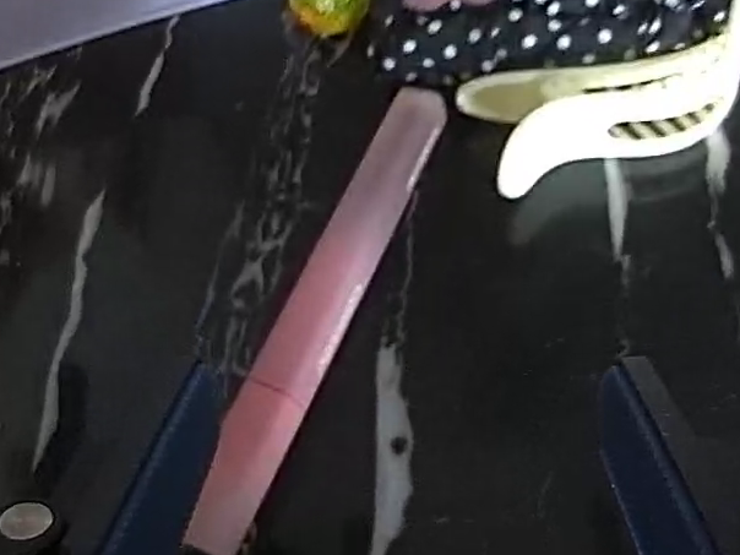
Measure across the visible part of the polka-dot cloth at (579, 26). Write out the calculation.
Actual span ≈ 10.3 cm
Endpoints: (369, 60), (728, 3)
Span in pixels = √((728 - 369)² + (60 - 3)²) = 363 px
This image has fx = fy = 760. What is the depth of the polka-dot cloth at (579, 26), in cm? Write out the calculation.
Distance = focal length × actual span / span in pixels = 760 × 10.3 / 363 = 21.6 cm
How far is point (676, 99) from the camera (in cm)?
18.1
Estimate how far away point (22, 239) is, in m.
0.223
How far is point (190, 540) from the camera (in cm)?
14.5
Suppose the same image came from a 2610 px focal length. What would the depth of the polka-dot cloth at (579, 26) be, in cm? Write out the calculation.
Distance = focal length × actual span / span in pixels = 2610 × 10.3 / 363 = 74.1 cm
